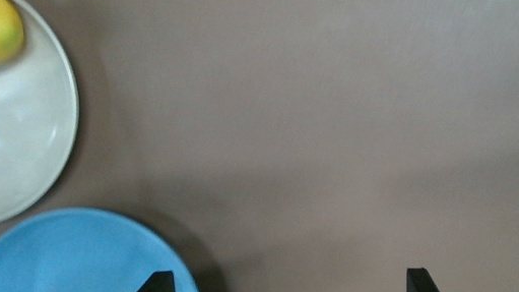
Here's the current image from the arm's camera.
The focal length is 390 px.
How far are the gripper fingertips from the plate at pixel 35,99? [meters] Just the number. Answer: 0.28
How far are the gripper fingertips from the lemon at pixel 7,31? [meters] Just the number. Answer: 0.29
